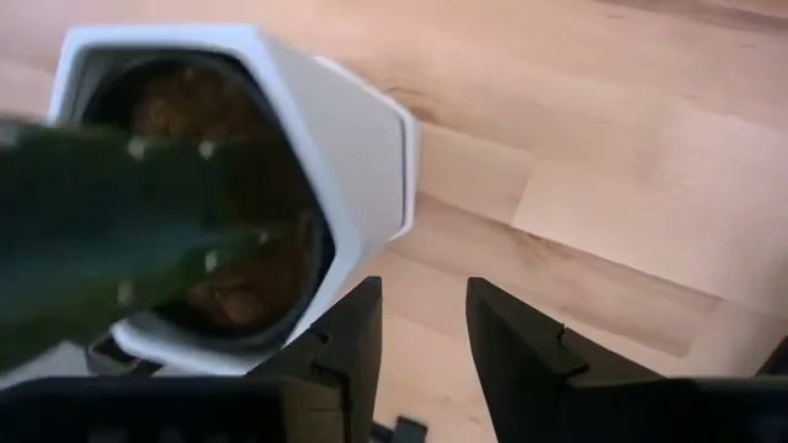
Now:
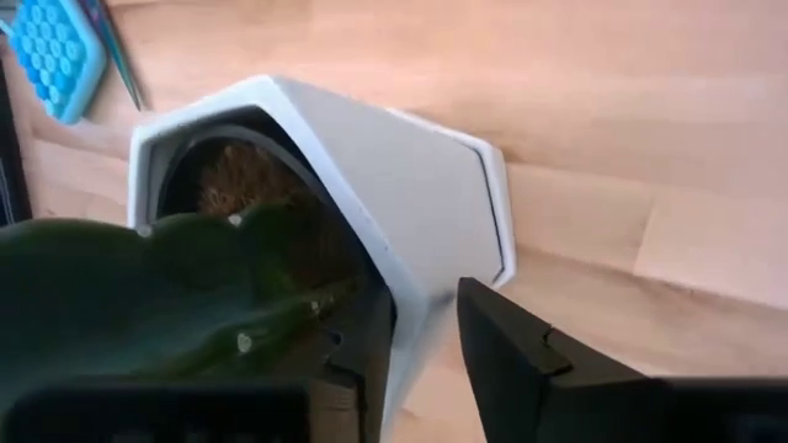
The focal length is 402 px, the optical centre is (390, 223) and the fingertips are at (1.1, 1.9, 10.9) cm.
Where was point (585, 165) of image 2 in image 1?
[487, 133]
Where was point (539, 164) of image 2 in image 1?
[450, 126]
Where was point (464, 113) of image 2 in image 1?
[395, 73]
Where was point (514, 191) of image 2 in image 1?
[424, 148]
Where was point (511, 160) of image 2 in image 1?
[427, 119]
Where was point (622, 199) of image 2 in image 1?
[511, 165]
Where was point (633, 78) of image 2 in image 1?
[536, 67]
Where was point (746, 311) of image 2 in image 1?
[580, 258]
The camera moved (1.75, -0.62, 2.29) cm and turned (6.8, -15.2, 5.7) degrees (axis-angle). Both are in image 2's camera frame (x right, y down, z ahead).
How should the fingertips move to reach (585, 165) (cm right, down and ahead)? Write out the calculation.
Same point in image 1: (487, 133)
Lens distortion: small, but there's too little parallax to triangulate reliably
Depth: about 19.1 cm
Right of the camera = (x - centre x) * depth / focal length = (585 - 390) * 19.1 / 402 = 9.3 cm
Down from the camera = (y - centre y) * depth / focal length = (165 - 223) * 19.1 / 402 = -2.8 cm
Offset = (right, down, depth) - fingertips = (9.3, -2.8, 19.1) - (1.1, 1.9, 10.9) = (8.2, -4.7, 8.2) cm
If I closed now, would that point be between the fingertips? no
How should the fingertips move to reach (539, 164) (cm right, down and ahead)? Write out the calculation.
Same point in image 1: (450, 126)
Lens distortion: small
Without the rotation = (450, 126) rotated by (-6.8, 15.2, -5.7) degrees = (555, 159)
Shift in x = 555 - 539 = 16 px
Pixels from centre = 555 - 390 = 165 px
Depth = (focal length * move right - pixels from centre * move ahead) / shift = (402 * 1.75 - 165 * 2.29) / 16 = (703.5 - 377.85) / 16 = 325.65 / 16 = 20.4 cm
Right of the camera = (x - centre x) * depth / focal length = (539 - 390) * 20.4 / 402 = 7.6 cm
Down from the camera = (y - centre y) * depth / focal length = (164 - 223) * 20.4 / 402 = -3.0 cm
Offset = (right, down, depth) - fingertips = (7.6, -3.0, 20.4) - (1.1, 1.9, 10.9) = (6.5, -4.9, 9.5) cm
If I closed now, would that point be between the fingertips? no
